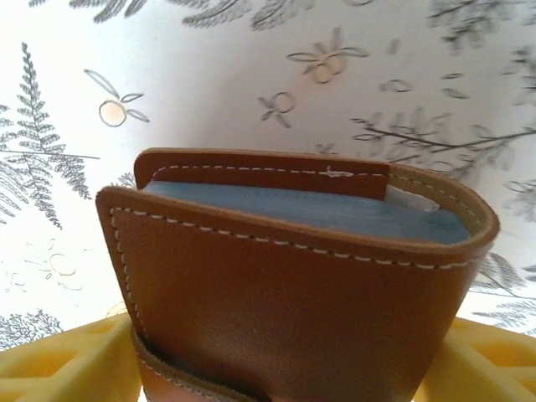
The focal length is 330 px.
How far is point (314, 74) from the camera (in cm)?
8.7
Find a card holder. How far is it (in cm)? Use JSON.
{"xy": [254, 306], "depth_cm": 6.6}
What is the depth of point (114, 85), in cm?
9.5
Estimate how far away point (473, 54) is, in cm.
8.0
